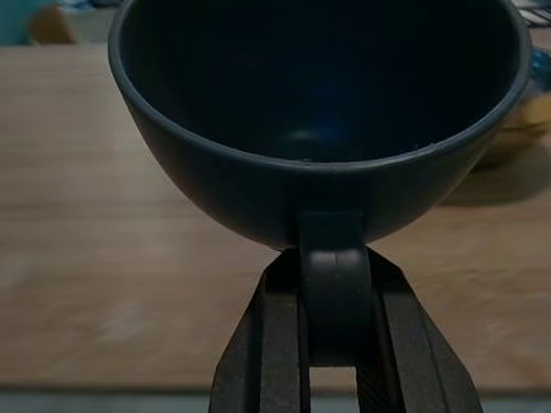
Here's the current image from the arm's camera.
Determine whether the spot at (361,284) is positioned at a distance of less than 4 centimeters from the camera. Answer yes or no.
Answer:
No.
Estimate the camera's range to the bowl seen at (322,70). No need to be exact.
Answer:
17 centimeters.
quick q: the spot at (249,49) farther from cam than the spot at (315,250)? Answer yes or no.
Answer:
Yes.
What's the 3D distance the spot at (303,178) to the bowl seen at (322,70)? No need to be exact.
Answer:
9 centimeters.
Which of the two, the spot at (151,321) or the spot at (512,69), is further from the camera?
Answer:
The spot at (151,321).
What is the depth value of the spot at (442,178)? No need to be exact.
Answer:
10 centimeters.
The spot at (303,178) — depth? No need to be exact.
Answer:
9 centimeters.
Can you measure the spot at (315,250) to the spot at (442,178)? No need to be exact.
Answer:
3 centimeters.
